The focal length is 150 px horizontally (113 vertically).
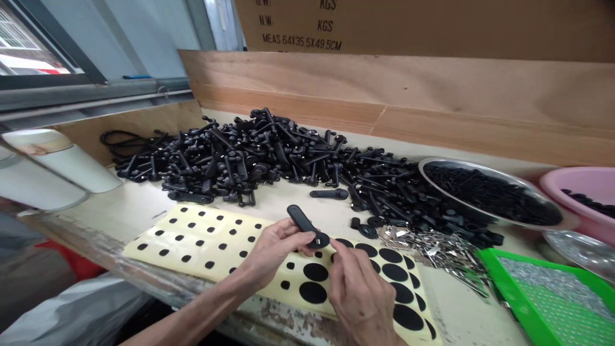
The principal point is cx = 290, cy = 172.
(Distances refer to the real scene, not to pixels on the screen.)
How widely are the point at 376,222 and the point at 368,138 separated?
0.35m

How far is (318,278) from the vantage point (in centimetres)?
24.0

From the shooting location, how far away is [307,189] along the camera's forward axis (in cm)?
42.5

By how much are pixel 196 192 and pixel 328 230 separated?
1.067 ft

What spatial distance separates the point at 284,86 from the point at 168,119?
1.454ft

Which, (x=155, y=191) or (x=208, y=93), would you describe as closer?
(x=155, y=191)

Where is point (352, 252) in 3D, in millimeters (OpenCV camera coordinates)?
(86, 148, 209)

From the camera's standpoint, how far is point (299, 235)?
0.734 feet

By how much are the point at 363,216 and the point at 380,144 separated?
12.83 inches

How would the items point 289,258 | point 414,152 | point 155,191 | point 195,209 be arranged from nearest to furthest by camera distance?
point 289,258 < point 195,209 < point 155,191 < point 414,152

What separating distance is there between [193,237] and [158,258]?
0.186 feet

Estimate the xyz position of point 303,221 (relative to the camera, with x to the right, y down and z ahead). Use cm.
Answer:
(2.1, 11.0, 25.5)

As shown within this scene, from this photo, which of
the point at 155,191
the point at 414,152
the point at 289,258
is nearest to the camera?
the point at 289,258

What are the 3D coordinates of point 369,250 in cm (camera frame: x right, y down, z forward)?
(14.7, 19.2, 27.9)

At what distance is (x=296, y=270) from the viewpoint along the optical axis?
9.68 inches

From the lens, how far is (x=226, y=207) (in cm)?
35.4

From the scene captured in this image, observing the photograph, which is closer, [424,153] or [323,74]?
[323,74]

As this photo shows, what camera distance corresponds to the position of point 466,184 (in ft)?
1.42

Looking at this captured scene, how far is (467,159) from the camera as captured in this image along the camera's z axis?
1.526ft

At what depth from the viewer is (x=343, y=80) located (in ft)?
1.35

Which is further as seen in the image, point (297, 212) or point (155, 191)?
point (155, 191)

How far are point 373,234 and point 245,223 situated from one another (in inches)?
10.54

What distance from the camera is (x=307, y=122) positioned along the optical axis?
53.0 cm
